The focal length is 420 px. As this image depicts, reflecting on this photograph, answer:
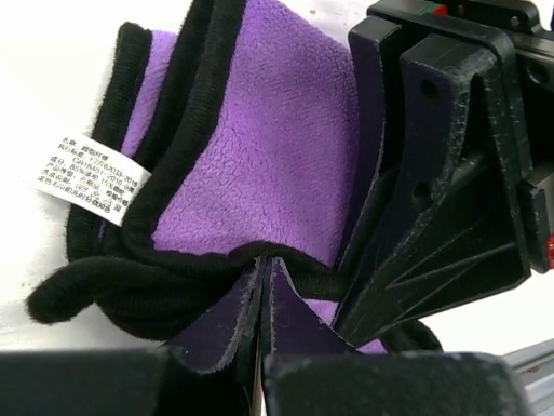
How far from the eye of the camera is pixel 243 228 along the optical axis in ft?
0.49

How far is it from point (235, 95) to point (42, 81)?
0.07m

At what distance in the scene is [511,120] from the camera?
4.03 inches

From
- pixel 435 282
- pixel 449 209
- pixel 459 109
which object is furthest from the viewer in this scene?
pixel 435 282

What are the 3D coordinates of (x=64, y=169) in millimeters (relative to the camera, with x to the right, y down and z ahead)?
(-67, -12, 134)

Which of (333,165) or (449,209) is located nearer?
(449,209)

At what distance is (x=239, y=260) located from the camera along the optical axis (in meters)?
0.14

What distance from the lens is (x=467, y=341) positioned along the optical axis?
0.758 feet

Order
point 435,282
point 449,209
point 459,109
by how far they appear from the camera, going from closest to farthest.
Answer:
point 459,109 < point 449,209 < point 435,282

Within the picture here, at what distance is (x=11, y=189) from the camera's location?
13.7 centimetres

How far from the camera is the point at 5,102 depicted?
0.14 meters

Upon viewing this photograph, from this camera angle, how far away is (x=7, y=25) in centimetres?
14.1

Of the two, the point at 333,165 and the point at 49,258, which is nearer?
the point at 49,258

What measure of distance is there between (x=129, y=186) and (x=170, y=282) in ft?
0.11

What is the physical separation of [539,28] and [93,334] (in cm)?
16.0

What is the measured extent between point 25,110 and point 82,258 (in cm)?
5.7

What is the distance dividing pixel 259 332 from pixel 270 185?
0.236ft

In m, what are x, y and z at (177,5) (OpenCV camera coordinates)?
(-0.040, -0.082, 0.169)

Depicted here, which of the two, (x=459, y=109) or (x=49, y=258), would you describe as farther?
(x=49, y=258)

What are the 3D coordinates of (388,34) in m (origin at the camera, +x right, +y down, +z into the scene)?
(0.033, -0.052, 0.124)

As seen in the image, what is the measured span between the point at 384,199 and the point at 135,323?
9.1 centimetres

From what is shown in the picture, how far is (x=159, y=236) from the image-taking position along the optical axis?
0.456 ft

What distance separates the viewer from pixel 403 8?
0.12 meters
